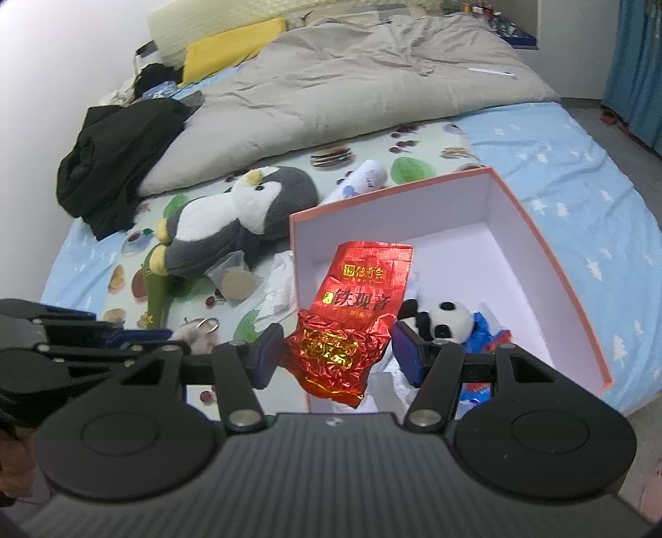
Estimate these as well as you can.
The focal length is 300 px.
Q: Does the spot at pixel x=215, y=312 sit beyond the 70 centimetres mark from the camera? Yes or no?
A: no
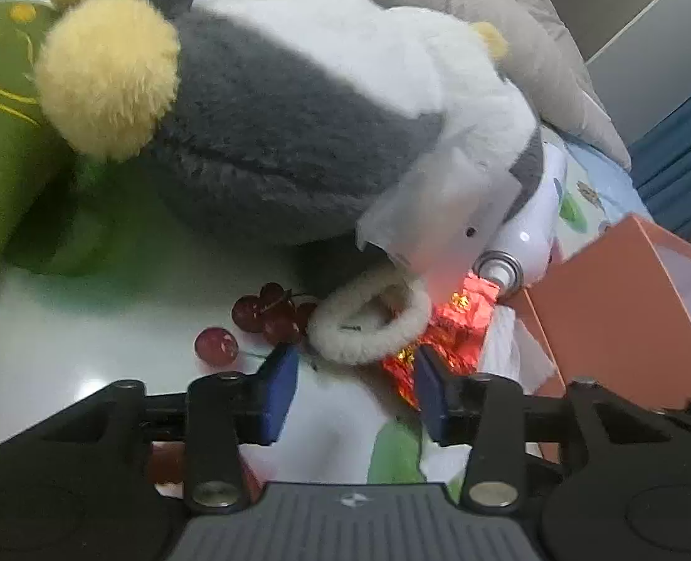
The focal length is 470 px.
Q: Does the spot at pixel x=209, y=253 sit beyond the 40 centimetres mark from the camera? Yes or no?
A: no
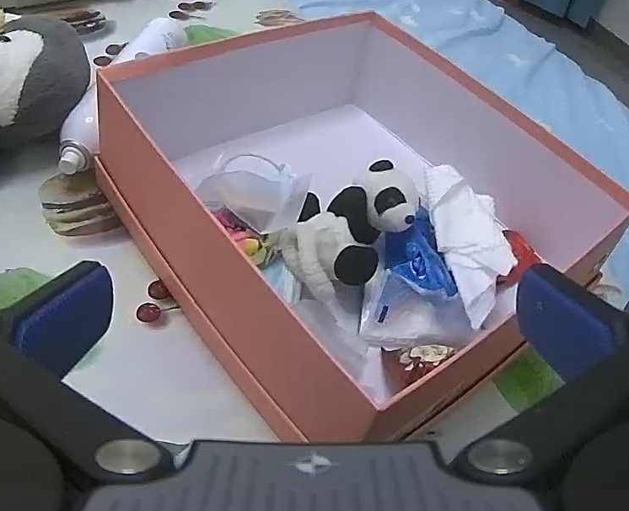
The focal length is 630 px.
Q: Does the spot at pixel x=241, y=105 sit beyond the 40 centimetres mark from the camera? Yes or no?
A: yes
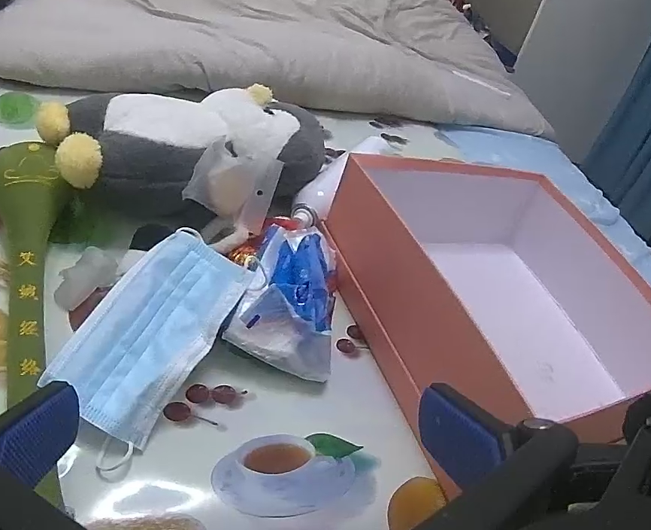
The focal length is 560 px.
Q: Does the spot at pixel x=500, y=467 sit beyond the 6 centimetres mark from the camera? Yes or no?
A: yes
